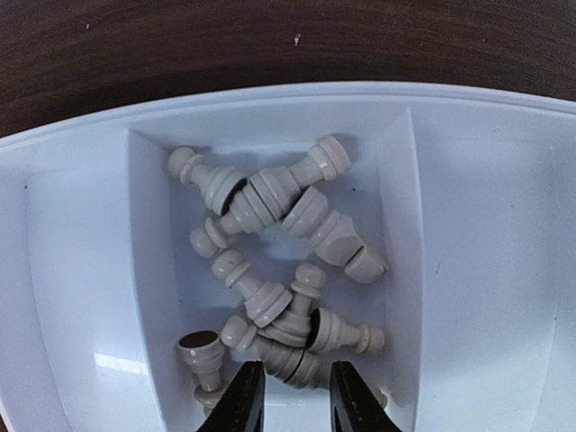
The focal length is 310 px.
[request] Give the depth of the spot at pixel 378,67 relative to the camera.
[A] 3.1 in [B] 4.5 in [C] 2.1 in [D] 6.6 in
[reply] B
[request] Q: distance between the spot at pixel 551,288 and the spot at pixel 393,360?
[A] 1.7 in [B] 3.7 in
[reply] B
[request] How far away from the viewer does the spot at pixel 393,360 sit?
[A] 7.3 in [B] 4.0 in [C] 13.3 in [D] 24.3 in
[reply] B
